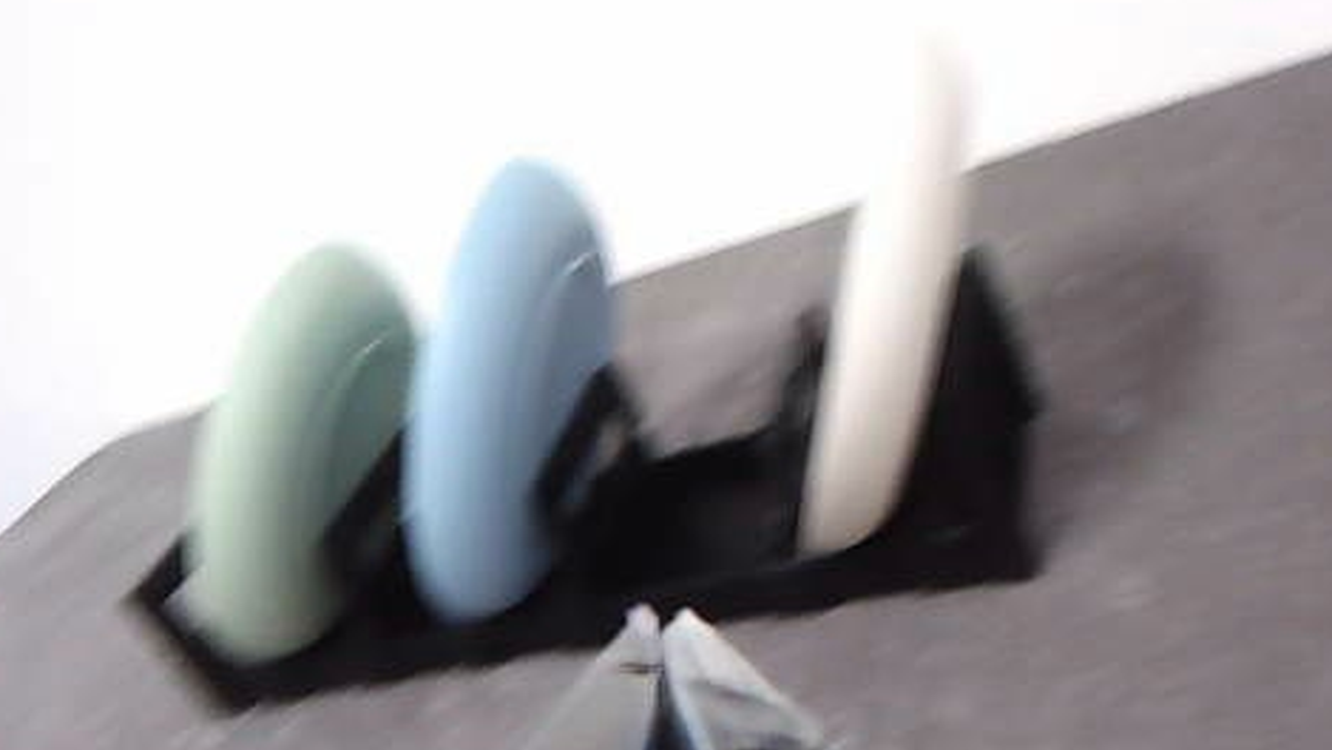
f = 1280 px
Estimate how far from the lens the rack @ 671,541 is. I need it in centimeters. Its depth is about 56.6 centimeters.
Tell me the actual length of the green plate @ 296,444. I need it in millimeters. Around 195 millimeters, longest side.
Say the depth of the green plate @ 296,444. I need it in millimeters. Close to 521 millimeters.
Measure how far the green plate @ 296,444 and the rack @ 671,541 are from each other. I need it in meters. Roughly 0.165 meters in a straight line.
